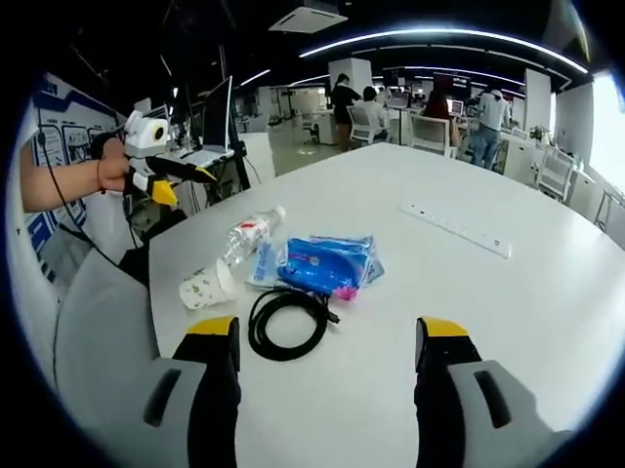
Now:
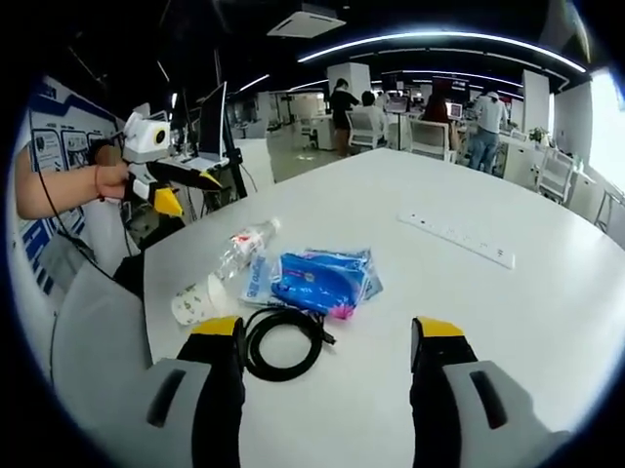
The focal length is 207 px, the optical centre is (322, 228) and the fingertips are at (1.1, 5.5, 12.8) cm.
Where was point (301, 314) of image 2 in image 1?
[306, 296]
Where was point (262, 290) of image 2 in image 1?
[268, 274]
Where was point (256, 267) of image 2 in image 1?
[262, 253]
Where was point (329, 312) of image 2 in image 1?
[333, 293]
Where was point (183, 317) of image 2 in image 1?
[190, 300]
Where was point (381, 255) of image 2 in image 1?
[383, 242]
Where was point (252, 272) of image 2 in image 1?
[258, 257]
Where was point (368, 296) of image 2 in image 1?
[371, 279]
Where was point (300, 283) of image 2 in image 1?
[305, 266]
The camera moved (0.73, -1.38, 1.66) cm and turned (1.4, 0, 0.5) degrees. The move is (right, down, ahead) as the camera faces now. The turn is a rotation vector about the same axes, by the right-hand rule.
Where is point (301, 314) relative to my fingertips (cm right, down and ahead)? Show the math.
Same point in image 1: (306, 296)
Lens distortion: too large to triangulate
Estimated depth: about 26.3 cm
Right of the camera: about -2.9 cm
Down from the camera: about 11.8 cm
Offset = (right, down, depth) - fingertips = (-2.9, 11.8, 26.3) - (1.1, 5.5, 12.8) = (-4.0, 6.3, 13.5) cm
Would closing now pinch that exact spot? no
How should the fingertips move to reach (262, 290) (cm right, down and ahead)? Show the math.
Same point in image 1: (268, 274)
Lens distortion: too large to triangulate
Estimated depth: about 31.0 cm
Right of the camera: about -9.6 cm
Down from the camera: about 9.9 cm
Offset = (right, down, depth) - fingertips = (-9.6, 9.9, 31.0) - (1.1, 5.5, 12.8) = (-10.7, 4.4, 18.2) cm
Would closing now pinch that exact spot? no
